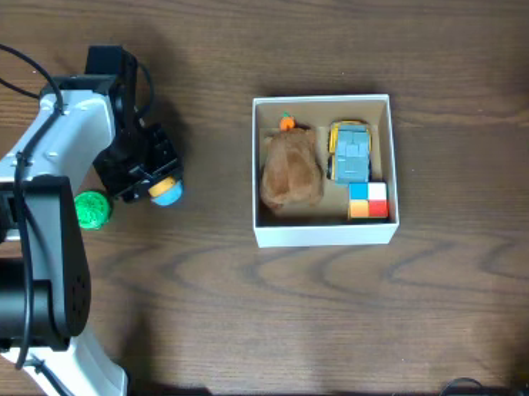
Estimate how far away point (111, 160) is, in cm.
76.0
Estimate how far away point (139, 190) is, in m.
0.83
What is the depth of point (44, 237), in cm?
47.0
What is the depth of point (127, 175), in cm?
80.8
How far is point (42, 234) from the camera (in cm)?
47.0
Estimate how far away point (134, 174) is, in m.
0.81
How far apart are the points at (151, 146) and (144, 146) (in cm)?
2.9
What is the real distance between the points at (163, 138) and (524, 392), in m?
0.52
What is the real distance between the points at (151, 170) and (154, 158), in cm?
1.5
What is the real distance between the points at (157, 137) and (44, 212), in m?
0.38
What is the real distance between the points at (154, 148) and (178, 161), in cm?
3.6
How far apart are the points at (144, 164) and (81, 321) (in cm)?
31.9
